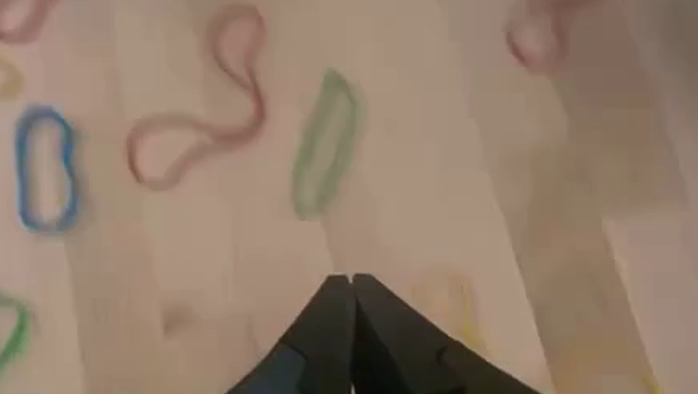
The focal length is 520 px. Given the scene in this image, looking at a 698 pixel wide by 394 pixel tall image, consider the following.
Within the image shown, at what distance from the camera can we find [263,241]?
27.5 centimetres

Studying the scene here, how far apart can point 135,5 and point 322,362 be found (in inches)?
11.83

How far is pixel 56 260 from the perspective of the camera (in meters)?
0.27

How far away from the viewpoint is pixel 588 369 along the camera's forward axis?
0.871 ft

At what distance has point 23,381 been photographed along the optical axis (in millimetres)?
253

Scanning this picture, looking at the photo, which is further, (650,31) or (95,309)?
(650,31)

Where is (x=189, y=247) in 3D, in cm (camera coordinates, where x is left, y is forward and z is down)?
(8.6, 27.2, 2.7)

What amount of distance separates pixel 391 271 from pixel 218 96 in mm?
137

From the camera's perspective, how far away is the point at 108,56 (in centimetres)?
29.7

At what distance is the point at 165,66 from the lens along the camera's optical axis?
0.972 feet

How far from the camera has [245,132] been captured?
0.946 feet

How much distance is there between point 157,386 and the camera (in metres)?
0.26

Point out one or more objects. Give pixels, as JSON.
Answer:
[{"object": "twisted red band", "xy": [255, 114]}]

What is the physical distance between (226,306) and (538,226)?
0.17 meters

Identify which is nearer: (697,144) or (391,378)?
(391,378)

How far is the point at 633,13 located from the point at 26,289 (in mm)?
368

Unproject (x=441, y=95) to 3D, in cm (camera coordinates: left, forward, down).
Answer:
(-4.9, 29.6, -5.6)

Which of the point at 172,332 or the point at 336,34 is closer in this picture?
the point at 172,332
